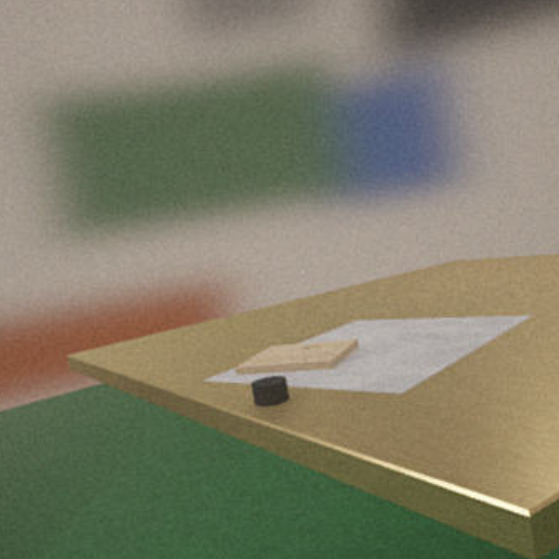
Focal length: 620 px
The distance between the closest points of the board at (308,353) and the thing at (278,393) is 0.095 meters.
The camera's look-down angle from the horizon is 5°.
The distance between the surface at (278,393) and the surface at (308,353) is 0.176 meters.
